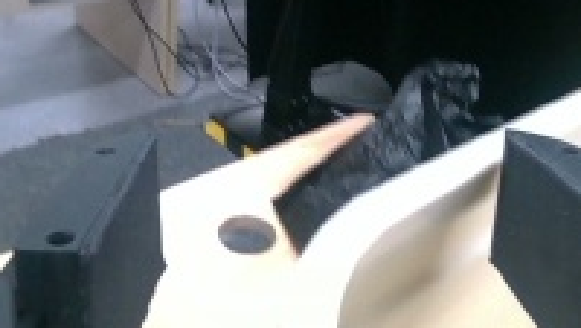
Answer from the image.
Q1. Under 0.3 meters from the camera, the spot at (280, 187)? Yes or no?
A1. No

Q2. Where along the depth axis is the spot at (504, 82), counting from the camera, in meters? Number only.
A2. 1.48

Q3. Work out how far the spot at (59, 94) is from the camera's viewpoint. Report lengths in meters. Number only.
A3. 1.78

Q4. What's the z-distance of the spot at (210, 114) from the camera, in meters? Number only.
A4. 1.80

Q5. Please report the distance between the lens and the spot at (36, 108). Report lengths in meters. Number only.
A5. 1.71

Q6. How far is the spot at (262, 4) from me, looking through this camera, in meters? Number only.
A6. 1.60

